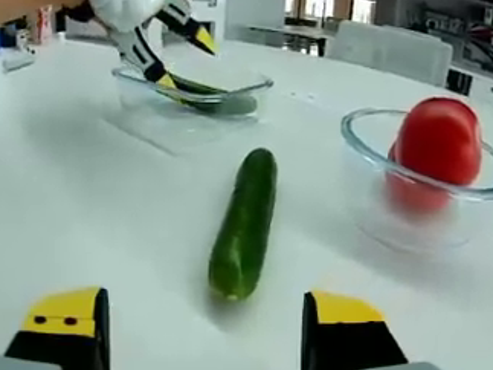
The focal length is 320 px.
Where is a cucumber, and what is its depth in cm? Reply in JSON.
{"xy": [238, 251], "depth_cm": 16.6}
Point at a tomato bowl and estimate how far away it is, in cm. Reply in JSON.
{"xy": [414, 213], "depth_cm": 24.1}
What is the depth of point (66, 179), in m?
0.270
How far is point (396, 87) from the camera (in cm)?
73.5
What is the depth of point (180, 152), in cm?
33.6
